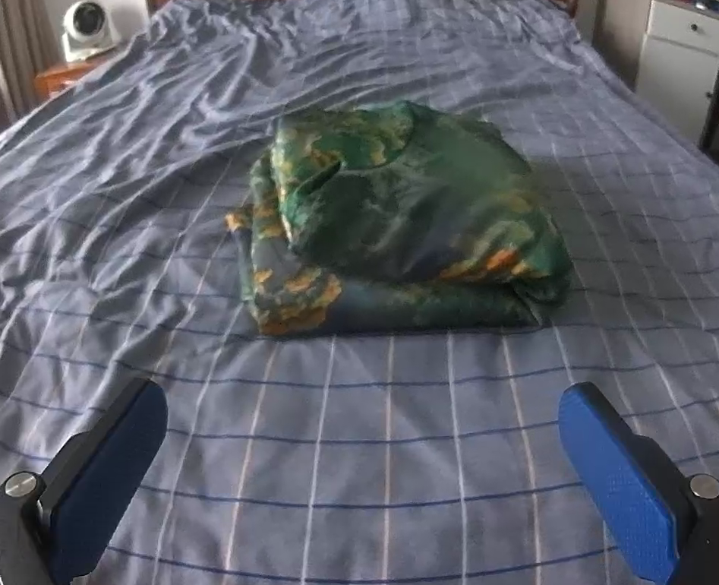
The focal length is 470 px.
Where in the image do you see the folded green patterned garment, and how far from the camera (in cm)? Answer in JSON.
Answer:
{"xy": [403, 238], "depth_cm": 36.5}

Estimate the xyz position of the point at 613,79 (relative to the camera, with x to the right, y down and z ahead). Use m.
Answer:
(0.695, -0.563, 1.048)

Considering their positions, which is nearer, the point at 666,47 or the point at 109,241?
the point at 109,241

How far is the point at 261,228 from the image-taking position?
43.2cm

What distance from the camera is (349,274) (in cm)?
38.9

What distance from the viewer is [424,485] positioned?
0.298 m

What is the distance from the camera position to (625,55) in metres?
1.501

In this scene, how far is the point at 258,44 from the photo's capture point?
3.989 feet

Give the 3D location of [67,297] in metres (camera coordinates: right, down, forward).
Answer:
(-0.307, 0.012, 0.427)

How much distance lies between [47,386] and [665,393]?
52.6 cm

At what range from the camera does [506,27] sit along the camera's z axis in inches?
49.31

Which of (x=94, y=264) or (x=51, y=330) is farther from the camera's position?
(x=94, y=264)

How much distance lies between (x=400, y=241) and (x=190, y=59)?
3.594 ft

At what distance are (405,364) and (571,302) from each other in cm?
16.5

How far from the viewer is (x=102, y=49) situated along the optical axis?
5.626 feet

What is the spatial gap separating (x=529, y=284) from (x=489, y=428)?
0.129 metres

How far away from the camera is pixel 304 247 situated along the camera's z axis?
0.378m

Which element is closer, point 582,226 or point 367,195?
point 367,195
